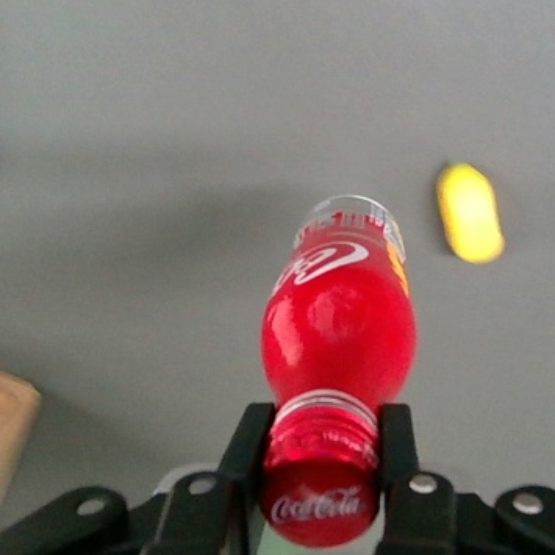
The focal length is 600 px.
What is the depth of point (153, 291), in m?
0.560
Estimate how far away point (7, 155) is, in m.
0.507
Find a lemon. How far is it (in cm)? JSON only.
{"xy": [469, 210], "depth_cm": 50.0}
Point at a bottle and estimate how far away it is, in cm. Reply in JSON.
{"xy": [333, 327], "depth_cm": 16.9}
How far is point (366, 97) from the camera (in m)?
0.503
